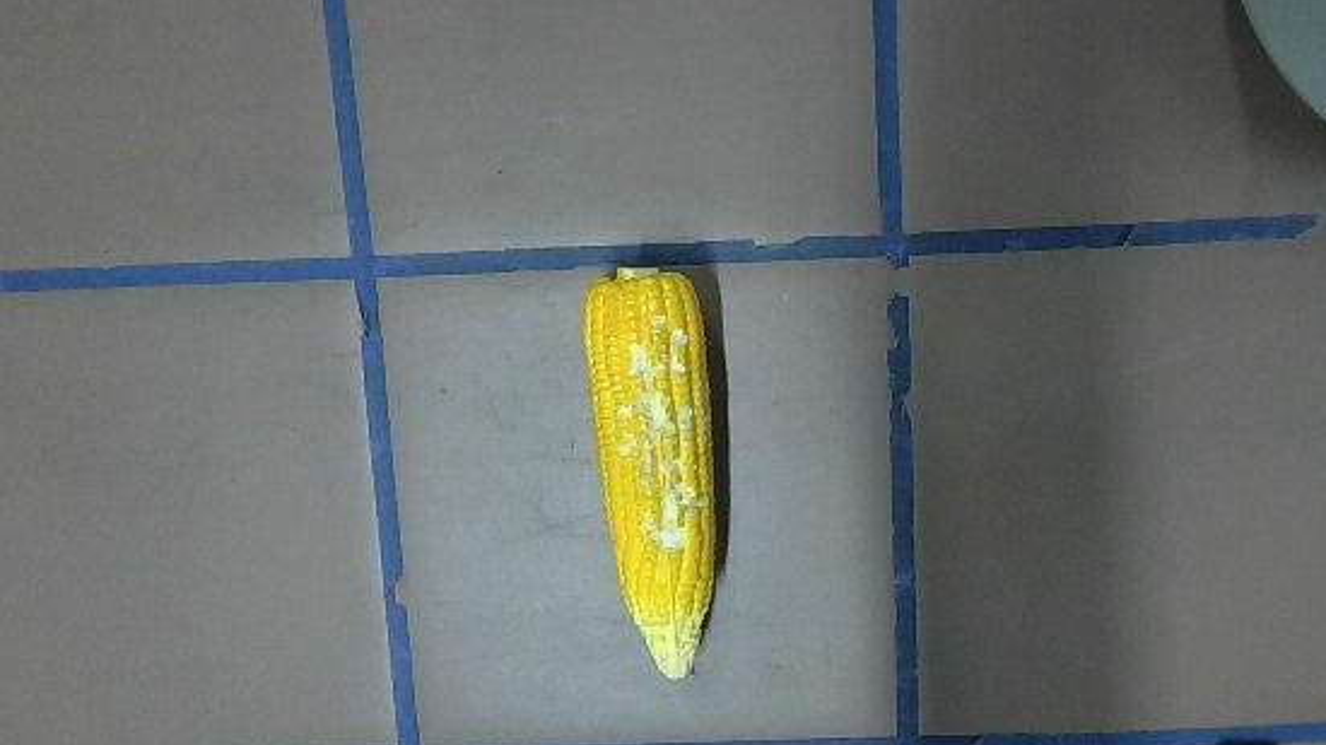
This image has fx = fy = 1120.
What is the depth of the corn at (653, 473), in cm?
49.8
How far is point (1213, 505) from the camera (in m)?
0.51
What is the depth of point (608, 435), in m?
0.47
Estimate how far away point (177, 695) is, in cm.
53.5
